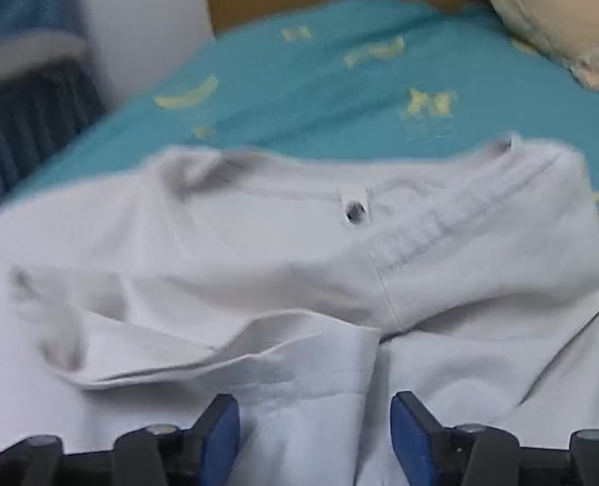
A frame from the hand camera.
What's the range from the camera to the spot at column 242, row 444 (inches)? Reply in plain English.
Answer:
The z-distance from the camera to the spot at column 242, row 444 is 5.4 inches.
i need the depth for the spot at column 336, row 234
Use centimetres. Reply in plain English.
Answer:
Looking through the camera, the spot at column 336, row 234 is about 27.3 centimetres away.
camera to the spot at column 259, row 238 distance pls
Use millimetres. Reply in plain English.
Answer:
The camera sees the spot at column 259, row 238 at a depth of 275 millimetres.
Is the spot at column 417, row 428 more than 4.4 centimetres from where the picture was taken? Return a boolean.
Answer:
True
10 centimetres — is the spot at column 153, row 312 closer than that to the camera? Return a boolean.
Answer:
False
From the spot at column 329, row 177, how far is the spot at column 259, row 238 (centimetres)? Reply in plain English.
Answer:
The segment joining the spot at column 329, row 177 and the spot at column 259, row 238 has a length of 6.6 centimetres.
